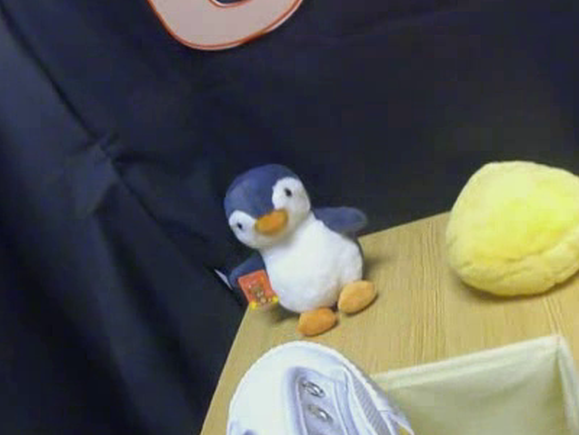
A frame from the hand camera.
Prompt: Checking: how far is the surface at (x=410, y=148) from my camera right now, in millimetres? No need to be exact. Just the number.
Response: 773

Prompt: How far back from the lens is the surface at (x=537, y=74), in millimetres? No need to be exact. Just the number.
Response: 628

Prompt: Can you tell how far the surface at (x=492, y=337) is from the camera, in millimetres? No need to be exact. Just the number.
Response: 442

Prompt: Is it the surface at (x=119, y=225) or the surface at (x=32, y=322) that's farther from the camera?
Response: surface at (x=119, y=225)

